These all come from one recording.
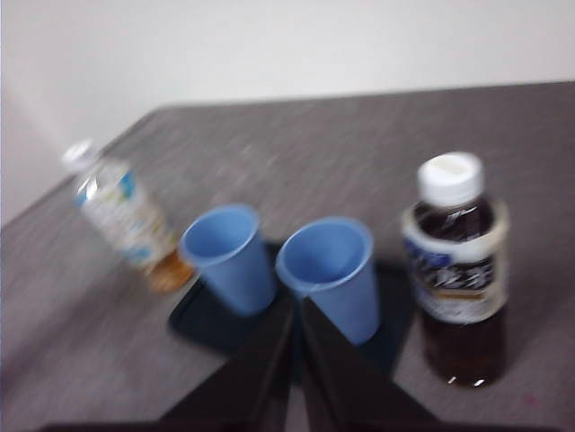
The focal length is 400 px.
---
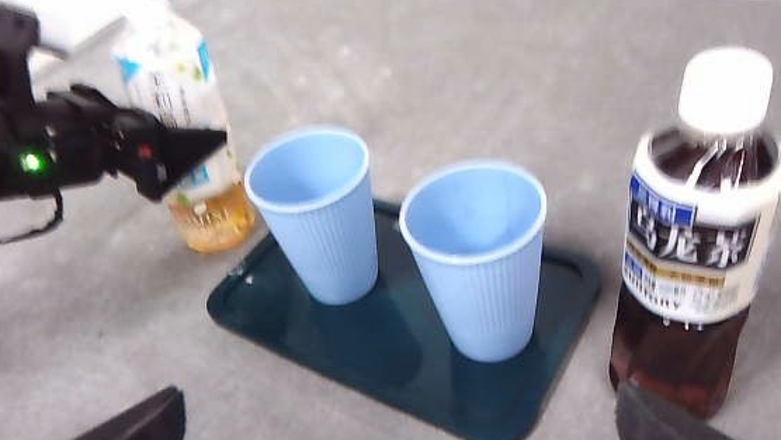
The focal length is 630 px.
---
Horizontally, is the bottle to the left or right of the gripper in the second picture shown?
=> right
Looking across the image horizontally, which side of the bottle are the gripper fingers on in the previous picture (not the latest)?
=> left
